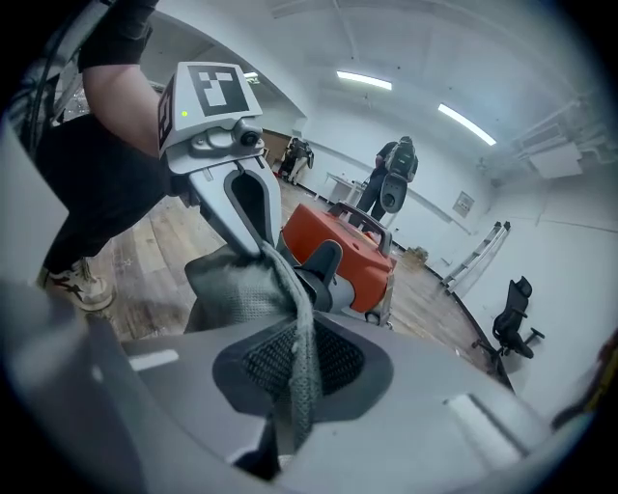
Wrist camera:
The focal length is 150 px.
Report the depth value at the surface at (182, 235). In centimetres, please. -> 59.0 cm
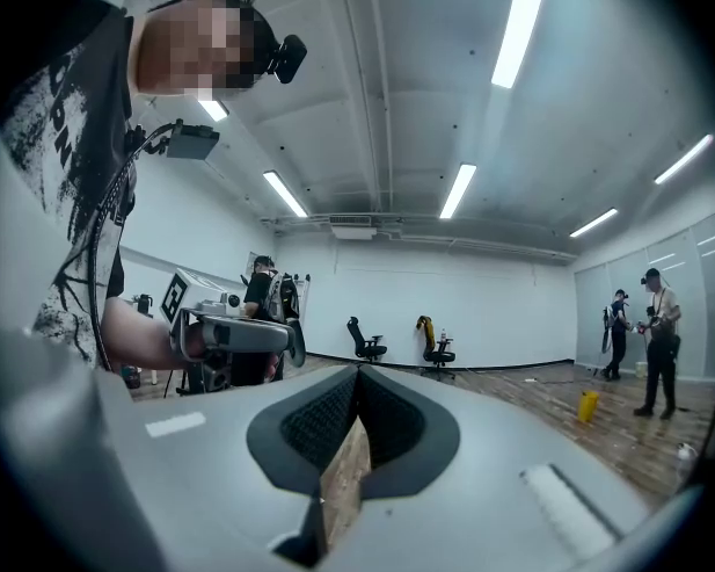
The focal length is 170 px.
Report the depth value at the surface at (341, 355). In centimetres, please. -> 375.8 cm
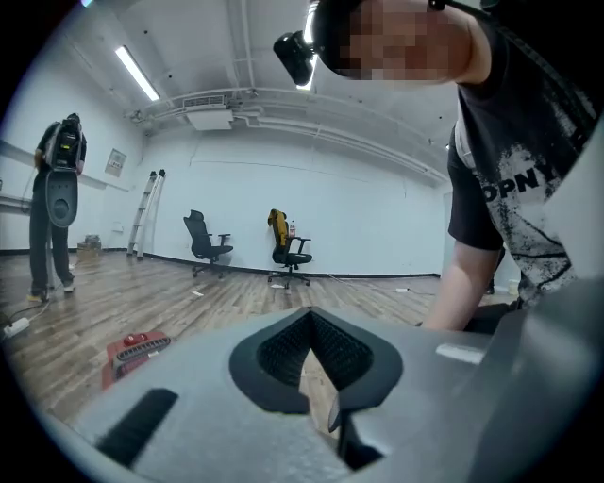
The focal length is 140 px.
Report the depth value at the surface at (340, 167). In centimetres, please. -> 267.0 cm
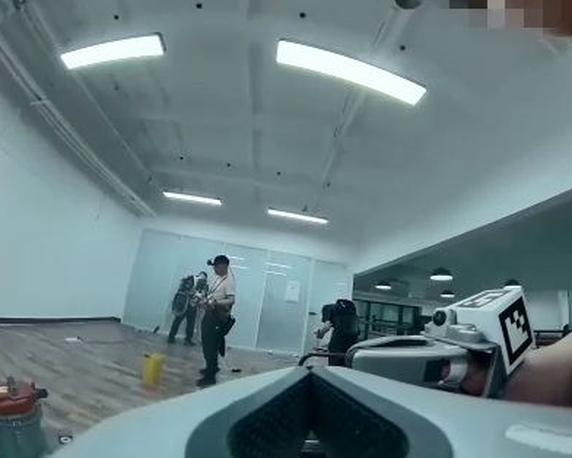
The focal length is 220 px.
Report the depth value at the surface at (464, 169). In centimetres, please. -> 237.1 cm
